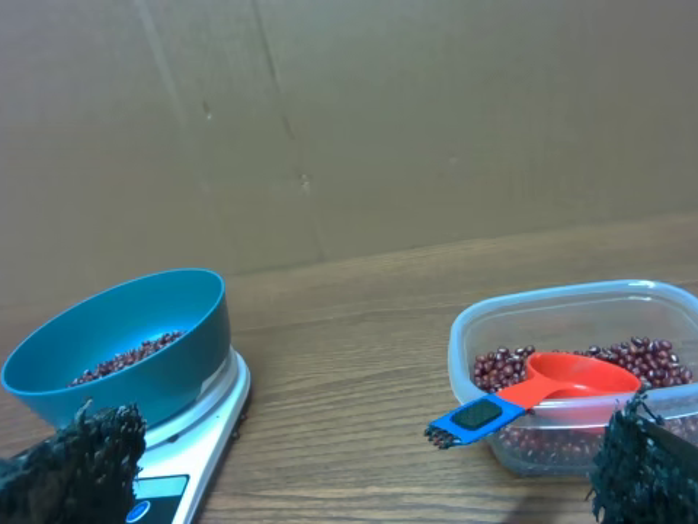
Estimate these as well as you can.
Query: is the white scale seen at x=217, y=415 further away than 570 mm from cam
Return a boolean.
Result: false
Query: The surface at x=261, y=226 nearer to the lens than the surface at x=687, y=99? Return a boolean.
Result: false
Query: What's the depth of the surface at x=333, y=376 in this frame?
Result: around 425 mm
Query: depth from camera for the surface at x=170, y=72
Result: around 586 mm
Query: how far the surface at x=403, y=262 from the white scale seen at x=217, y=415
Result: around 308 mm
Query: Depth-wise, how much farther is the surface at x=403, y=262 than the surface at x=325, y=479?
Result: around 277 mm
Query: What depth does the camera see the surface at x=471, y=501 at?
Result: around 281 mm
